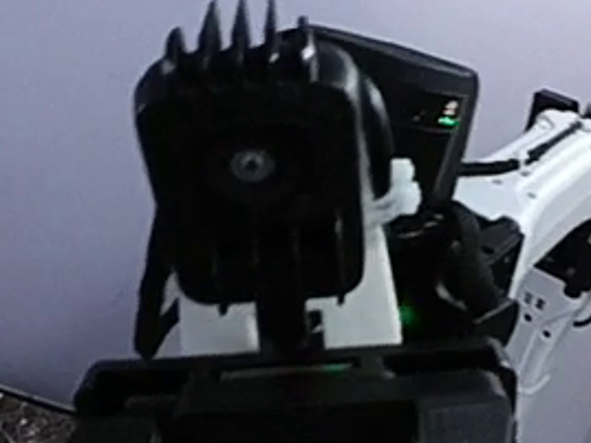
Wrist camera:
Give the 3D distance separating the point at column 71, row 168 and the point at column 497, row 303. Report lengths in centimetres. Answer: 58.2 centimetres.
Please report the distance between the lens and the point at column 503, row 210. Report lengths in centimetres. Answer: 34.2 centimetres.
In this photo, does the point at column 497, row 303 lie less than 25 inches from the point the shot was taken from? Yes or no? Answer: Yes.
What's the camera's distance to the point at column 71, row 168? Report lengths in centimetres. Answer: 76.5 centimetres.
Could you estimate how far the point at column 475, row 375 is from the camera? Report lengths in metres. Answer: 0.161 metres.
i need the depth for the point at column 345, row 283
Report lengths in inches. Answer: 5.5 inches.
